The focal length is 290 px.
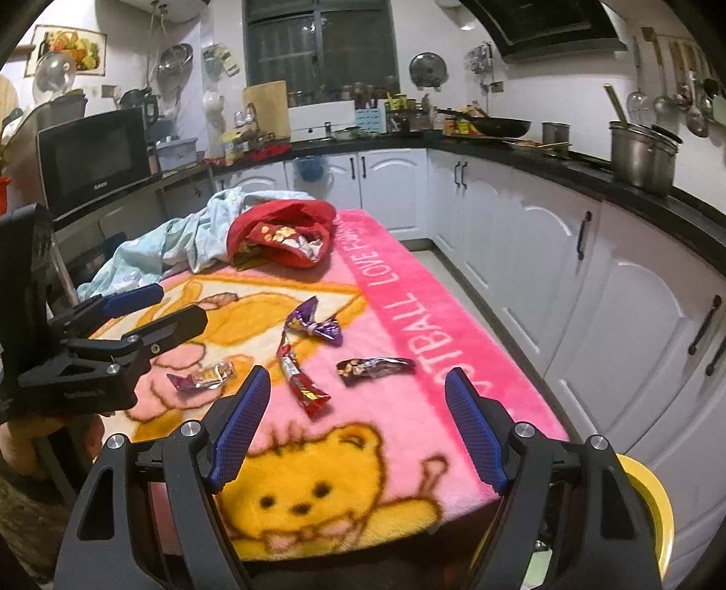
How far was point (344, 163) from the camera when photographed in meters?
1.478

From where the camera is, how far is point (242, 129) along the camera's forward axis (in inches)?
63.35

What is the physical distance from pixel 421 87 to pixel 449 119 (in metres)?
0.346

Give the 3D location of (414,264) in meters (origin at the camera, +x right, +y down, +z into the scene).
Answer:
(0.091, -0.054, 0.500)

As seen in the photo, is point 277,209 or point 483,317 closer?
point 277,209

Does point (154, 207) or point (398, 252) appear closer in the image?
point (398, 252)

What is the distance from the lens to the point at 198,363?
316mm

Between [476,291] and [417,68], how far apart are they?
5.564 feet

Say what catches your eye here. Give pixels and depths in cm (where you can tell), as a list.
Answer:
- microwave (96, 162)
- red cloth (286, 236): 46.1 cm
- purple wrapper (314, 324): 33.9 cm
- pale blue cloth (175, 247): 53.4 cm
- dark wrapper (376, 368): 28.7 cm
- yellow bin (655, 500)

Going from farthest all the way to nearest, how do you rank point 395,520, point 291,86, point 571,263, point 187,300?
point 291,86 → point 571,263 → point 187,300 → point 395,520

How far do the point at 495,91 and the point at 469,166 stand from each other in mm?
955

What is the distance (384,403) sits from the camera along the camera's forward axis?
10.25 inches

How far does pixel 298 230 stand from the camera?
49.1 cm

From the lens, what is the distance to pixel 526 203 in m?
0.758

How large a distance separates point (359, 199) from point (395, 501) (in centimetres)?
158.9

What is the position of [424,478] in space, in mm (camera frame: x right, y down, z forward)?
(50, 147, 190)

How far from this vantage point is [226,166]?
1354 millimetres

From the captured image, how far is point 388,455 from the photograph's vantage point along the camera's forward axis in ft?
0.694
